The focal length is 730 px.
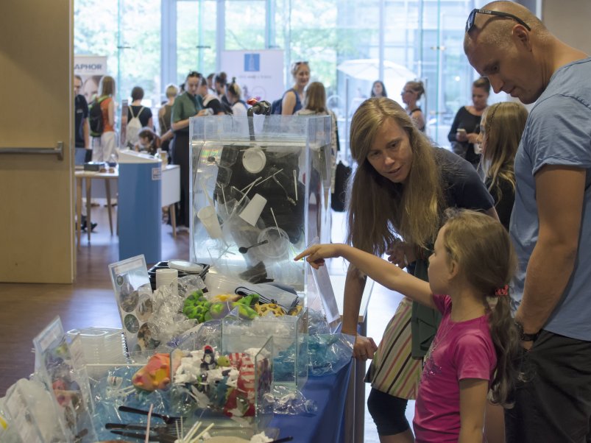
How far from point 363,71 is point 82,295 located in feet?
27.6

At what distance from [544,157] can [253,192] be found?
1.04 metres

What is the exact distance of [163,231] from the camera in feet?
26.6

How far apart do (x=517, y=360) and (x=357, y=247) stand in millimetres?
632

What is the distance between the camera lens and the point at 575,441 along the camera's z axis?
1557mm

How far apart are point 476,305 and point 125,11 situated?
39.5 feet

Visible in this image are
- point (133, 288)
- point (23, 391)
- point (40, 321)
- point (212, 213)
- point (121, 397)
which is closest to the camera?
point (23, 391)

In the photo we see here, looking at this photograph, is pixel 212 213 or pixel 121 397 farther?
pixel 212 213

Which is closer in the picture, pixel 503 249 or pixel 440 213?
pixel 503 249

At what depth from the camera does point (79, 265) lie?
20.3 ft

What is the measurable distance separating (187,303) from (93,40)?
442 inches

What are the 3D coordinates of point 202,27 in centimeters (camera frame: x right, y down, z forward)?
(-166, -345, 1306)

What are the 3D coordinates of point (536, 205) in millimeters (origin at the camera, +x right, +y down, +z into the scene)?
(508, -33, 1540)

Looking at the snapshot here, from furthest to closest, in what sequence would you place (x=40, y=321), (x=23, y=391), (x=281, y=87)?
(x=281, y=87), (x=40, y=321), (x=23, y=391)

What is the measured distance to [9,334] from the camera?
4.24m

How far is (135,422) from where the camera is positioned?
4.49 feet

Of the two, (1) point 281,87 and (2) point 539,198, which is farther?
(1) point 281,87

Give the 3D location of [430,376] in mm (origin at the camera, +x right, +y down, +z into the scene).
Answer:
(290, 333, 1576)

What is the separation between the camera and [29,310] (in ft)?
15.5

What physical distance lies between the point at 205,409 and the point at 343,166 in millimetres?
5145

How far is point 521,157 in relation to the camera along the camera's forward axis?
1568 mm

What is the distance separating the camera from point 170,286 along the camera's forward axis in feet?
6.55

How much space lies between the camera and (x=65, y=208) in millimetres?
5331
